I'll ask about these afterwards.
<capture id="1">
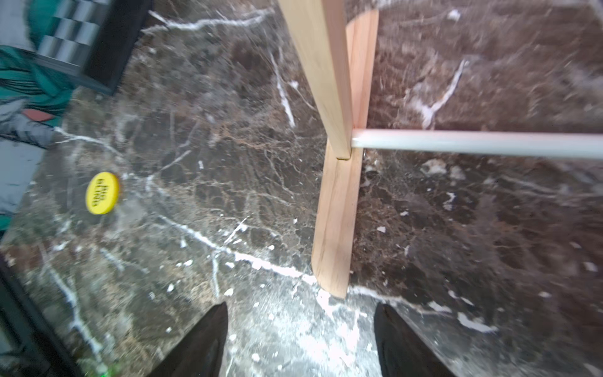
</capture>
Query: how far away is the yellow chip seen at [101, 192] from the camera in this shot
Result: Roughly 0.261 meters from the viewpoint.
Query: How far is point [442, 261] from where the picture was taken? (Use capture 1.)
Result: Around 0.150 meters.
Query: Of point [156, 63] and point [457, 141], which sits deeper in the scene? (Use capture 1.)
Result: It would be point [156, 63].
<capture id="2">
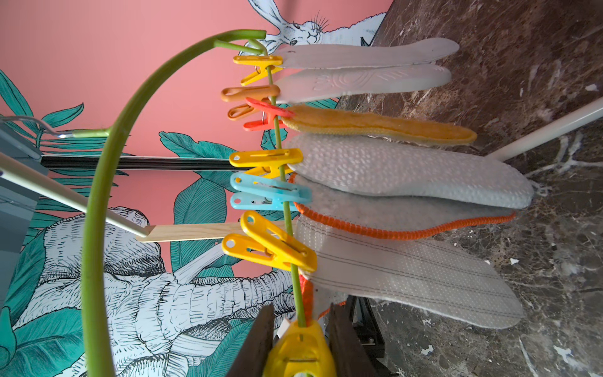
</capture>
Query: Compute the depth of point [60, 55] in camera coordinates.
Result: Somewhere near 0.469 meters.
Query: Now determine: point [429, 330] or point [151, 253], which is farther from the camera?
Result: Looks like point [151, 253].
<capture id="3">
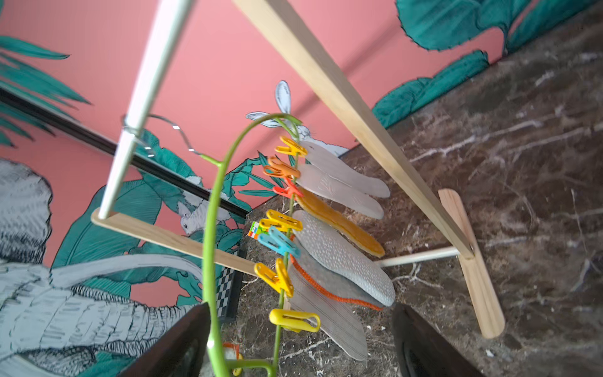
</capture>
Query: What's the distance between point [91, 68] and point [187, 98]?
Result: 0.244 meters or so.
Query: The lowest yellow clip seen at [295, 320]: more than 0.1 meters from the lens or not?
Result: Yes
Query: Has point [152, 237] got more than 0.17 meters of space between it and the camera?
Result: Yes
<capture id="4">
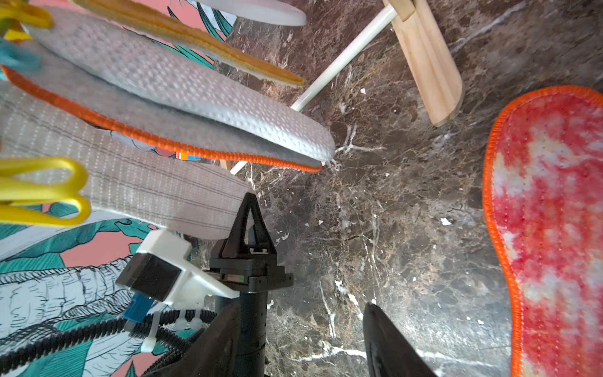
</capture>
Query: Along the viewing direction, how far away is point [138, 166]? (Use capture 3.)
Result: I'd say 0.806 meters.
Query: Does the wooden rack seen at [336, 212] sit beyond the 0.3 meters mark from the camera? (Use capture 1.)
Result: No
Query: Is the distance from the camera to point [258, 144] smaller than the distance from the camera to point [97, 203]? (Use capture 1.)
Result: Yes
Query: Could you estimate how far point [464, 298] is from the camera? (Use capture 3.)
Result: Its depth is about 0.325 meters.
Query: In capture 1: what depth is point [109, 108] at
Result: 0.290 meters.
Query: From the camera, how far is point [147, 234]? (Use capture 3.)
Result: Roughly 0.396 meters.
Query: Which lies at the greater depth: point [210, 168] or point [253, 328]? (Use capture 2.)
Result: Probably point [210, 168].
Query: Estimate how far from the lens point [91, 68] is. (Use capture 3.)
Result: The depth is 0.569 meters.
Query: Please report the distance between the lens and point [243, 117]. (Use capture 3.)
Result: Depth: 0.651 meters.
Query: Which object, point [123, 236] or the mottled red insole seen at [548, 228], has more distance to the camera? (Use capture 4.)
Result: The farther one is point [123, 236].
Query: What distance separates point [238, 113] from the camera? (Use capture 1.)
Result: Roughly 0.224 meters from the viewpoint.
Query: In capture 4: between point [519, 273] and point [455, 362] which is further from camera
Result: Point [455, 362] is the more distant one.
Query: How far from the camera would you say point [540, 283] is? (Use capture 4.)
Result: About 0.144 meters from the camera.
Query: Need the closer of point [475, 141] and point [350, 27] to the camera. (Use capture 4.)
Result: Point [475, 141] is closest.
